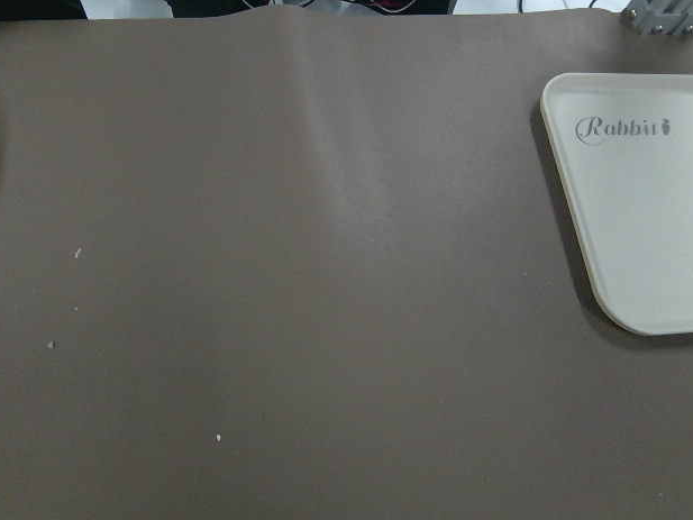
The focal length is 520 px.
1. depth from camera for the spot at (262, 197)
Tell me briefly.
About 14.3 inches.
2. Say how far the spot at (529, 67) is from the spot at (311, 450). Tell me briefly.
Around 13.9 inches, point to point.
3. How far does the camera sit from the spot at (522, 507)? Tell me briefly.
Somewhere near 11.9 inches.
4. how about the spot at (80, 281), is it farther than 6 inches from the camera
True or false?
True
